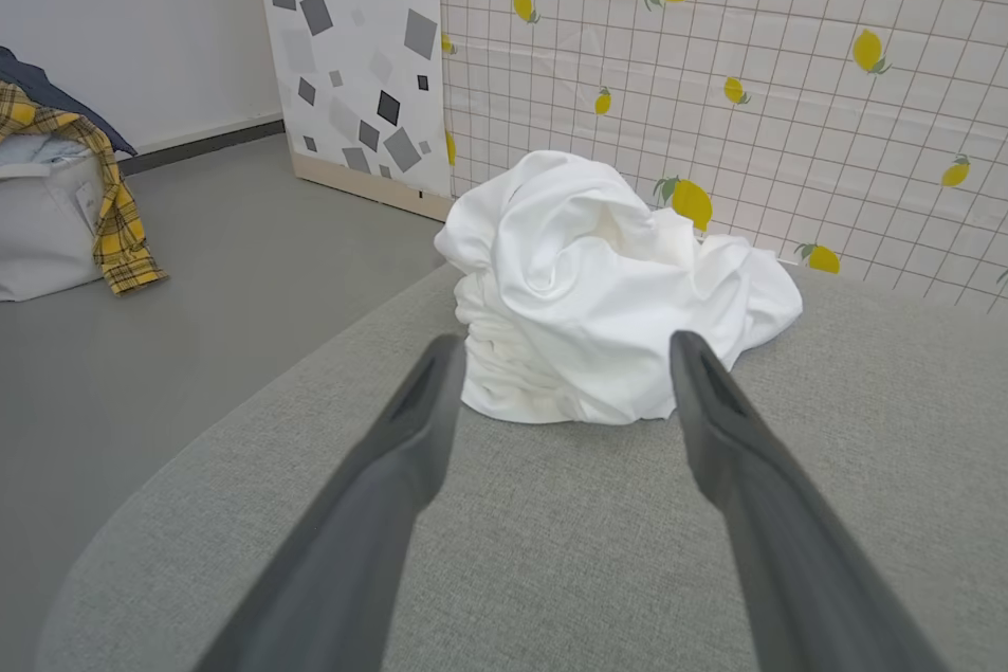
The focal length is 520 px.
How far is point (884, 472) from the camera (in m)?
0.264
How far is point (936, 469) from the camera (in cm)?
26.7
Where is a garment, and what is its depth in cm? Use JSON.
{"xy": [597, 276], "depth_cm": 24.3}
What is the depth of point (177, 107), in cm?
148.0
